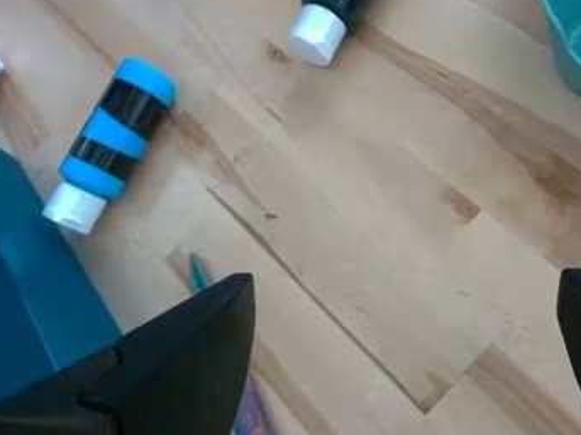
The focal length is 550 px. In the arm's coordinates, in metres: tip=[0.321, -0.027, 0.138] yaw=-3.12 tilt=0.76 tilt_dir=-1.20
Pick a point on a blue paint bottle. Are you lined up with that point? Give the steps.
Blue paint bottle: at (104, 158)
Going straight down, the gripper lands at: (494, 359)
Offset right in the image ≈ -0.197 m
Offset up in the image ≈ 0.106 m
Image right, in the arm's axes = (cos(yaw), sin(yaw)) = (cos(-3.12), sin(-3.12)) = (-1.000, -0.022)
Image up, in the arm's axes = (-sin(yaw), cos(yaw)) = (0.022, -1.000)
Move = offset right × image right + offset up × image up = -0.197 × (-1.000, -0.022) + 0.106 × (0.022, -1.000) = (0.199, -0.102) m
Target = tip + move = (0.321, -0.027) + (0.199, -0.102) = (0.520, -0.129) m
Length of the move = √(0.199² + (-0.102)²) = 0.224 m
Lined up (within 0.02 m)? 0.224 ≥ 0.02, so no
